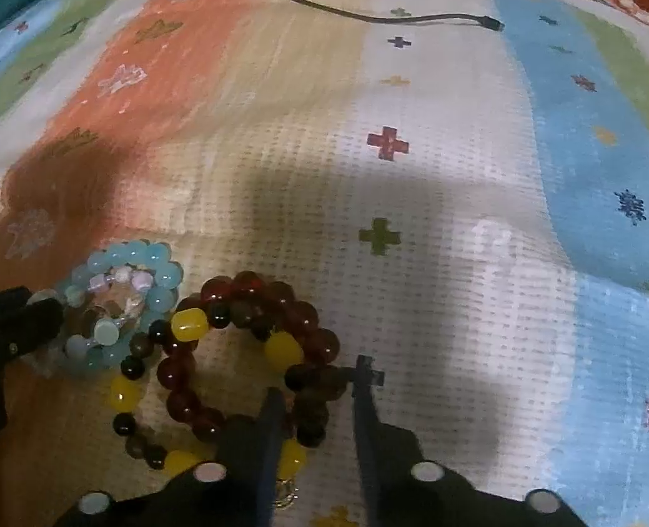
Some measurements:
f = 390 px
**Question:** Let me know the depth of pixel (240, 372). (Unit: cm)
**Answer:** 13.7 cm

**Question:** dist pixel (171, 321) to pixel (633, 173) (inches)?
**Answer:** 10.5 in

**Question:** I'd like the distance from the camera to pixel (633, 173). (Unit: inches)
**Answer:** 7.0 in

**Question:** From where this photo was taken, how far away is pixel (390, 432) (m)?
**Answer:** 0.090 m

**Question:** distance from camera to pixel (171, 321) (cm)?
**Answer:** 13.9 cm

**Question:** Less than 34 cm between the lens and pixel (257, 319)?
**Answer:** Yep

